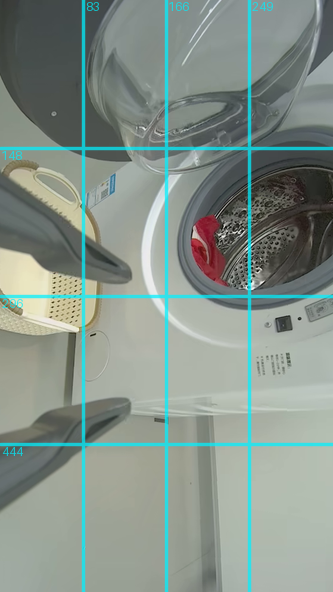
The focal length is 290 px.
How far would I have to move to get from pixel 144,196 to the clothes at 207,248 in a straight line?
approximately 180 mm
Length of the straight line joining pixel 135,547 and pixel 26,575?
approximately 331 mm
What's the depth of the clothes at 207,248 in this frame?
approximately 653 mm
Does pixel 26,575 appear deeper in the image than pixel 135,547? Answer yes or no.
no
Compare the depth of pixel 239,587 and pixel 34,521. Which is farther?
pixel 239,587
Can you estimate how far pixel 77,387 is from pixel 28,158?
approximately 567 mm
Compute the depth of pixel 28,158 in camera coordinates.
approximately 725 mm
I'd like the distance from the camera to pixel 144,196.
approximately 679 mm
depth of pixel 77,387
approximately 605 mm
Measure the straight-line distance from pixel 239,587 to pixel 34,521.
approximately 725 mm
